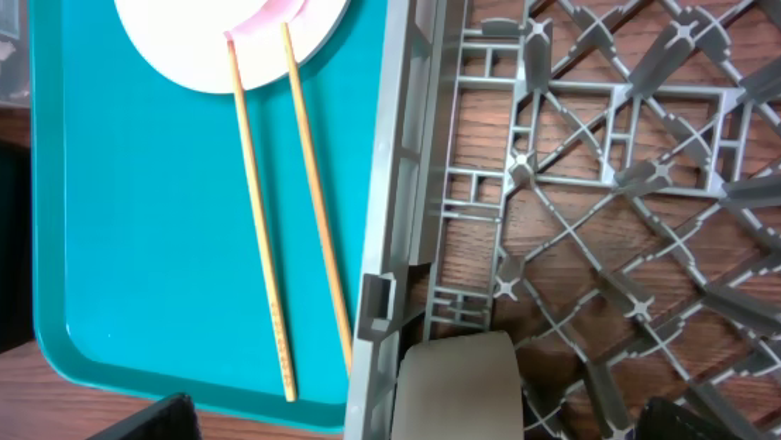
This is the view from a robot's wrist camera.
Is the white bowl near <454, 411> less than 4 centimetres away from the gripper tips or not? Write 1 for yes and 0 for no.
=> 0
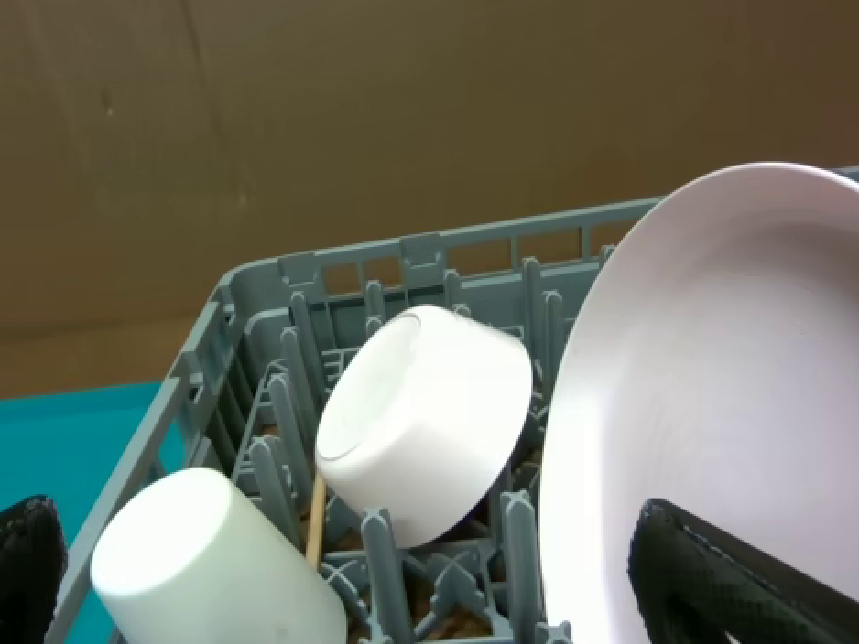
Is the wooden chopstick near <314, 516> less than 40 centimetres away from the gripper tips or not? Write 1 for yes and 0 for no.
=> 1
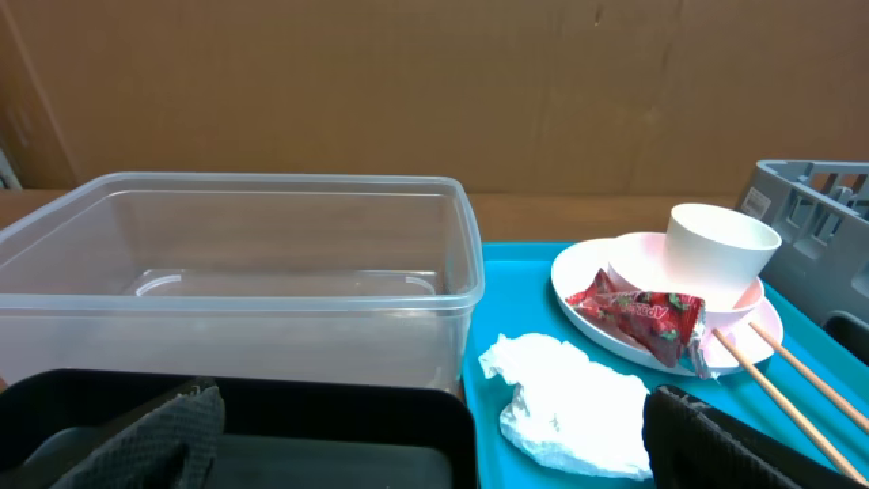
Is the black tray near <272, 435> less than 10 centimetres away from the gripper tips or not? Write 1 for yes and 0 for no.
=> 0
